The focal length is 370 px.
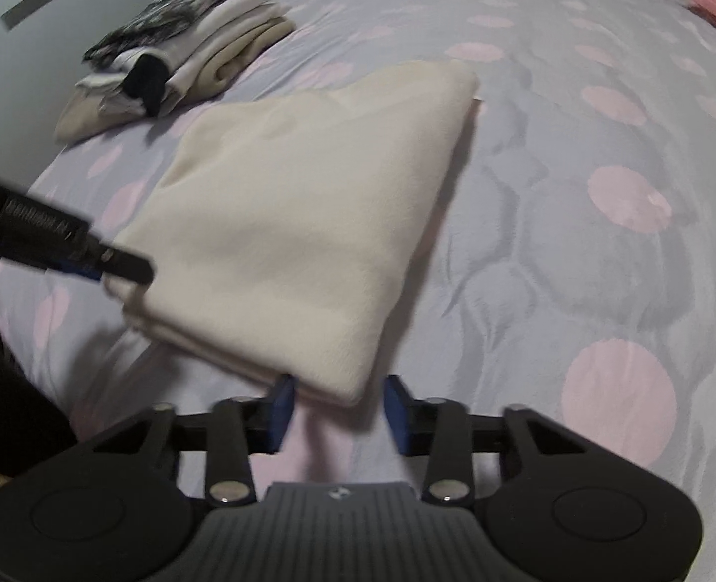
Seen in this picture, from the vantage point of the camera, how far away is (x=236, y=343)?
16.8 centimetres

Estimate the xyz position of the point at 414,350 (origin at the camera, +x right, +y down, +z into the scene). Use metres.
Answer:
(0.029, 0.030, 0.186)

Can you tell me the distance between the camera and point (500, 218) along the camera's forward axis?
0.712 ft

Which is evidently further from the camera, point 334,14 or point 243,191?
point 334,14

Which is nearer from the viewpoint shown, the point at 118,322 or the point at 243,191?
the point at 243,191

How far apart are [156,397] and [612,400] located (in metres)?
0.266

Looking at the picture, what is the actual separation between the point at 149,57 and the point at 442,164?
1.378 ft

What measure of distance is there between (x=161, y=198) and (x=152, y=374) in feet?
0.411

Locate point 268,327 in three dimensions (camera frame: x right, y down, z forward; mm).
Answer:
(-39, 16, 159)

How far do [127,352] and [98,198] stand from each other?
0.285m

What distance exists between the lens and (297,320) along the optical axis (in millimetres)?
154

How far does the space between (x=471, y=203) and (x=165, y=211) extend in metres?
0.202

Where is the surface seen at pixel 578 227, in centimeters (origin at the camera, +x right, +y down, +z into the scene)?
(13.8, -4.0, 20.1)

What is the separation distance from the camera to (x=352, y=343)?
0.144 m

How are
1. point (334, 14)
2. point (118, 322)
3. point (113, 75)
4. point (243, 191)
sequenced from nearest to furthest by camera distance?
point (243, 191) → point (118, 322) → point (113, 75) → point (334, 14)

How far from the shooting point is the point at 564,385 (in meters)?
0.157

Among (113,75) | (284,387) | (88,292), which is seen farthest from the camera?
(113,75)

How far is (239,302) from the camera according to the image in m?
0.185

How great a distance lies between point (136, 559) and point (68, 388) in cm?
29.9

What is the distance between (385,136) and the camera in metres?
0.213

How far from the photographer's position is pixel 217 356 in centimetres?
20.1

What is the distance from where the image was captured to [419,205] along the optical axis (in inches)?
7.72

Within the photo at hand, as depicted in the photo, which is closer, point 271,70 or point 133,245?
point 133,245
